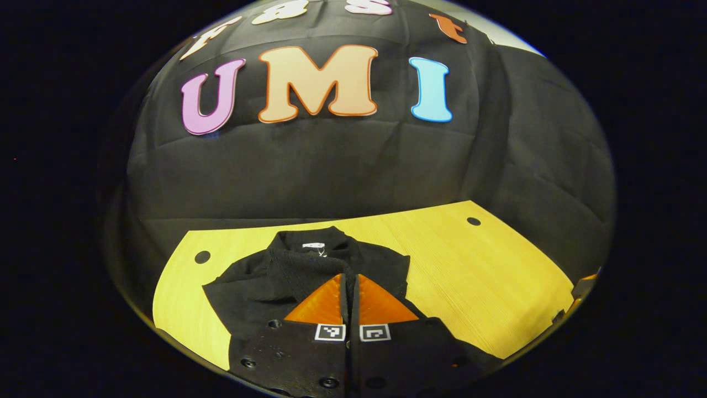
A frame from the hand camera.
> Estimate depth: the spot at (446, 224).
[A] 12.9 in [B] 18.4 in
[B] 18.4 in
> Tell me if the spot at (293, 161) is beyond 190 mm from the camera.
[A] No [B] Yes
[B] Yes
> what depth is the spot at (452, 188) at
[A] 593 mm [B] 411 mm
[A] 593 mm
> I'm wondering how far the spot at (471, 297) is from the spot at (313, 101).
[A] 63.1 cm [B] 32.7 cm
[A] 63.1 cm
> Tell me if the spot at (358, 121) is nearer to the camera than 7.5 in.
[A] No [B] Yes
[A] No
